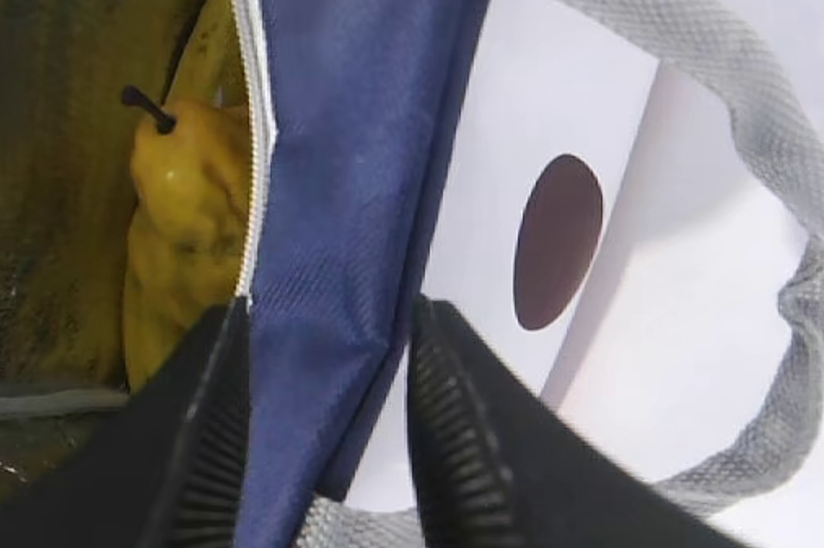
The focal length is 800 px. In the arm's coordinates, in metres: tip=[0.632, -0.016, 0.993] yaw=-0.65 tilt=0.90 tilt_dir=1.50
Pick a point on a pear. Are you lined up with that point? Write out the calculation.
Pear: pixel (191, 207)
Going straight down, the gripper lands at: (628, 386)
Gap right in the picture ≈ -0.074 m
Gap up in the picture ≈ 0.044 m
Picture right, in the arm's axes = (cos(yaw), sin(yaw)) = (cos(-0.65), sin(-0.65)) = (0.796, -0.605)
Picture up, in the arm's axes = (-sin(yaw), cos(yaw)) = (0.605, 0.796)
Move = gap right * picture right + gap up * picture up = -0.074 * (0.796, -0.605) + 0.044 * (0.605, 0.796) = (-0.032, 0.080) m
Target = tip + move = (0.632, -0.016) + (-0.032, 0.080) = (0.600, 0.064) m
Distance to move = sqrt((-0.032)^2 + 0.080^2) = 0.086 m
Lined up (within 0.02 m)? 0.086 >= 0.02, so no
